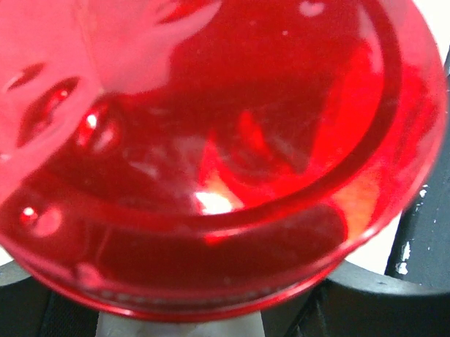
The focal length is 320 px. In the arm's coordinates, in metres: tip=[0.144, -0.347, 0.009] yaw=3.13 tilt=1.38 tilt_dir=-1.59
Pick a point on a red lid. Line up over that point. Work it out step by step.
Red lid: pixel (181, 145)
Spot straight below the gripper: (180, 221)
Error right in the image: about -0.003 m
Error up in the image: about -0.028 m (measured in the arm's xy plane; from this camera angle, the point appears above the landing spot)
Image right, in the arm's axes = (cos(yaw), sin(yaw)) = (cos(3.13), sin(3.13)) = (-1.000, 0.012)
Image up, in the arm's axes = (-sin(yaw), cos(yaw)) = (-0.012, -1.000)
Move = error right * image right + error up * image up = -0.003 * (-1.000, 0.012) + (-0.028) * (-0.012, -1.000) = (0.003, 0.028) m
New position = tip + move = (0.144, -0.347) + (0.003, 0.028) = (0.147, -0.319) m
Length of the move = sqrt(0.003^2 + 0.028^2) = 0.028 m
Lined up before the move (within 0.02 m)? 0.028 >= 0.02, so no
